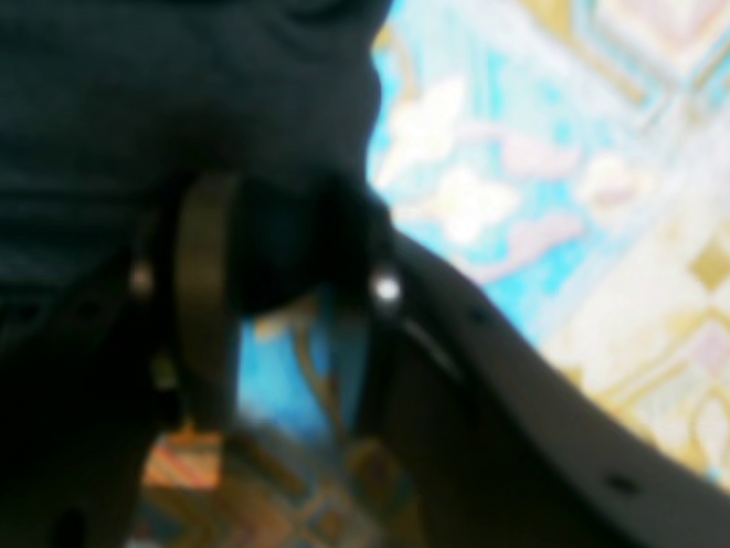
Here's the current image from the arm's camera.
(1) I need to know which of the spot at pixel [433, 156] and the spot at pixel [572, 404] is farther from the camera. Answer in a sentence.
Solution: I'd go with the spot at pixel [433, 156].
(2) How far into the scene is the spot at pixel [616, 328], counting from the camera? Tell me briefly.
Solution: 4.9 inches, roughly.
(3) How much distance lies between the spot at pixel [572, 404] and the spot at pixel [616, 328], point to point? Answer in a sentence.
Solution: That's roughly 2.3 inches.
